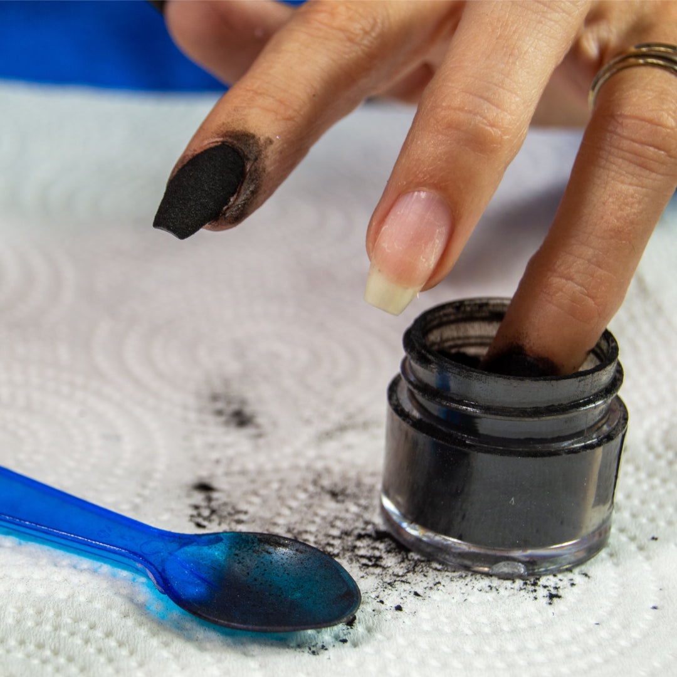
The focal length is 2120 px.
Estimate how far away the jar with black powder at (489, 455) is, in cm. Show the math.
Opposite edges: (503, 298), (505, 578)
True span ≈ 4.1 cm
Span in pixels = √((505 - 503)² + (578 - 298)²) = 280 px
Depth = focal length × true span / span in pixels = 2120 × 4.1 / 280 = 31.0 cm
